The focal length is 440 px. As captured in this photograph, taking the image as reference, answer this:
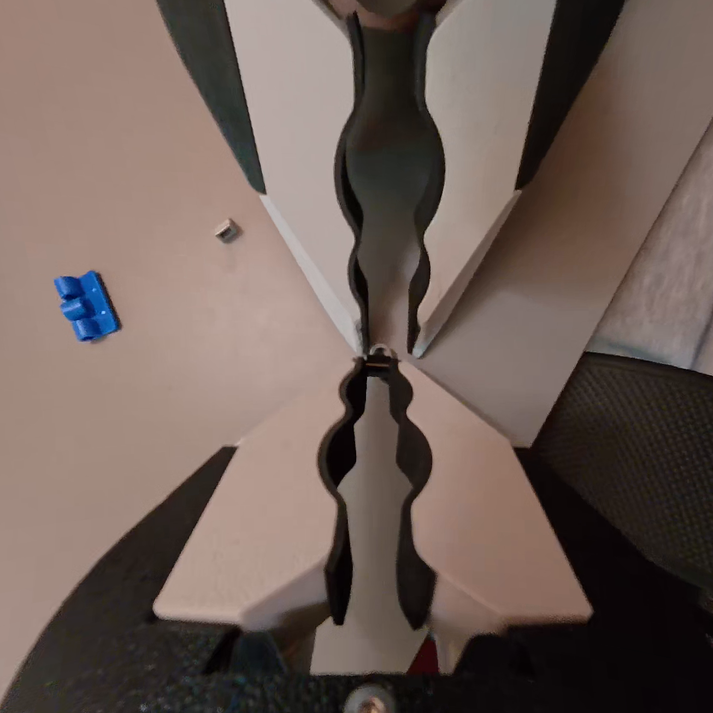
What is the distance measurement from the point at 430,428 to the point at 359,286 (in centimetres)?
5.7

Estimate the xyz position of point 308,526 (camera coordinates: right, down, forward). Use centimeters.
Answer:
(-0.8, 3.1, 7.5)

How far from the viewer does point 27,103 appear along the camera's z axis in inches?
7.37

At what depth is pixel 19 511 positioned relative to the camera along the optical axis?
18.0cm

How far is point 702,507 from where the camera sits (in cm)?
17.9

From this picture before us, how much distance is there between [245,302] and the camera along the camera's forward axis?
0.571ft

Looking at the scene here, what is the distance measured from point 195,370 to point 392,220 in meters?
0.094

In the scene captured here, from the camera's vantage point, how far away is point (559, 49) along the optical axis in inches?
3.93

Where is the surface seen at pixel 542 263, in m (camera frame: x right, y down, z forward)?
(0.067, -0.032, 0.162)

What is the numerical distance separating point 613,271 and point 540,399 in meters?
0.052

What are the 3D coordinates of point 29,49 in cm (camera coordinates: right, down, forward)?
(-12.3, -11.3, 18.8)

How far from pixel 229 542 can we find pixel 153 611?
15 mm

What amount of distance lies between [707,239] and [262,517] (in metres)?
0.263

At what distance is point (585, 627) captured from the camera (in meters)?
0.057

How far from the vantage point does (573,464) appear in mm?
191

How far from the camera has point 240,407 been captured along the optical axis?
0.172m

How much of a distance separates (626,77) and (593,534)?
0.164 m

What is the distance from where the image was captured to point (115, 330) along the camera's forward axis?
0.177 metres
